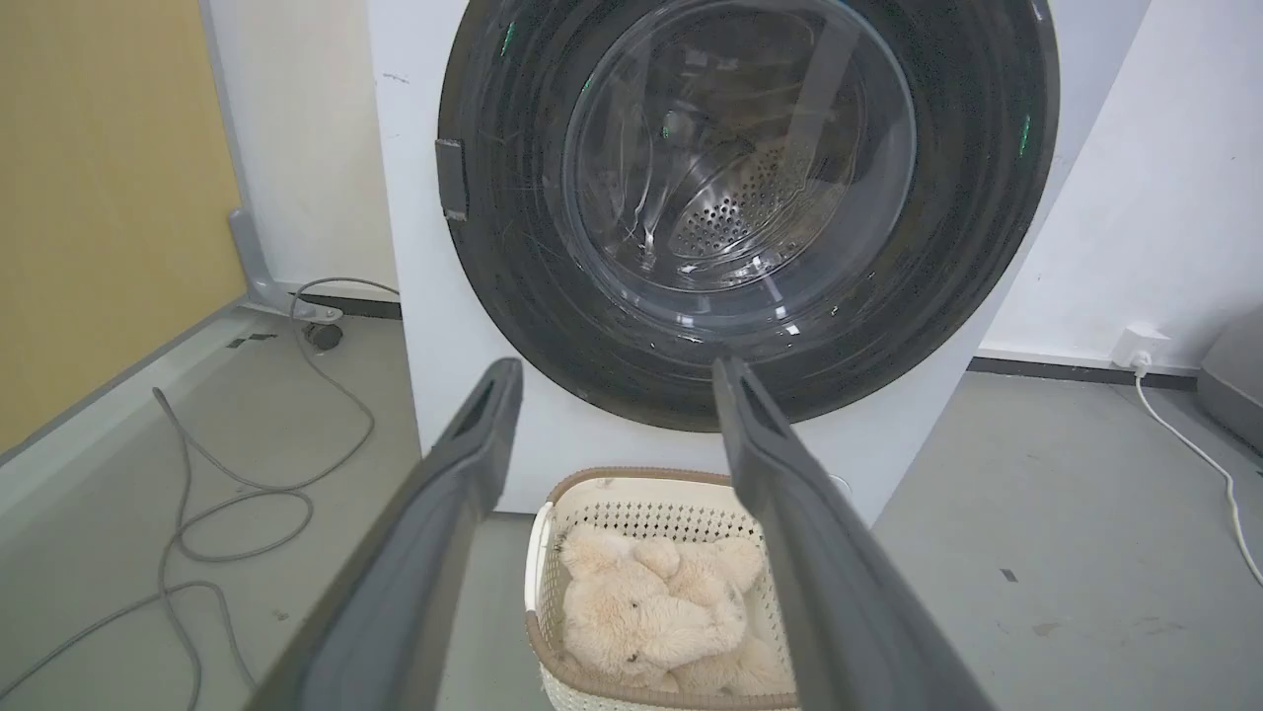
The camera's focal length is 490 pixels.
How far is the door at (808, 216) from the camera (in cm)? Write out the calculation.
Real size: about 49.5 cm
Endpoints: (445, 216), (1031, 216)
Size in the image = 1031 - 445 = 586 px
Depth = focal length * real size / size in the image = 490 * 49.5 / 586 = 41.4 cm
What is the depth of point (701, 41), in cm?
40.0
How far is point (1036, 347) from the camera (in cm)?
115.9
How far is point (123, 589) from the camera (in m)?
0.537
